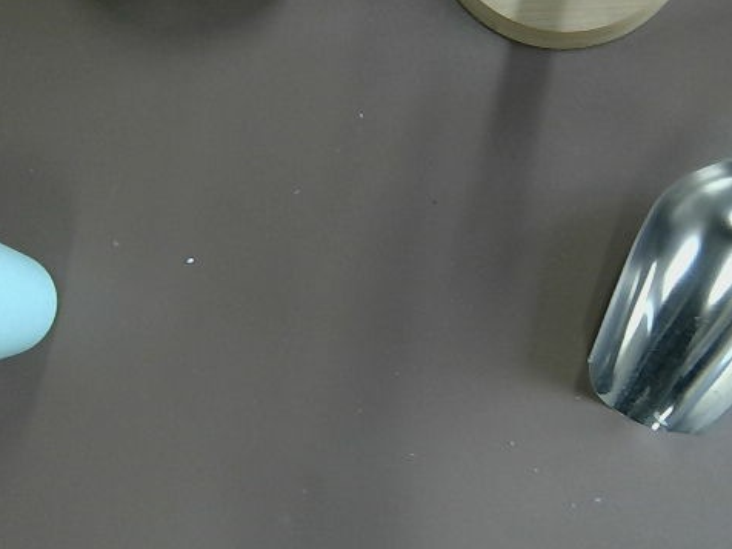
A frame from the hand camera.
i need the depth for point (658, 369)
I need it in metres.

0.361 metres

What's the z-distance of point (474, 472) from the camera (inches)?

15.0 inches

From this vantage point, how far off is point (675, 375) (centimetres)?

35.9 centimetres

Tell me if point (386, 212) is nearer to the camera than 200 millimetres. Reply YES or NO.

NO

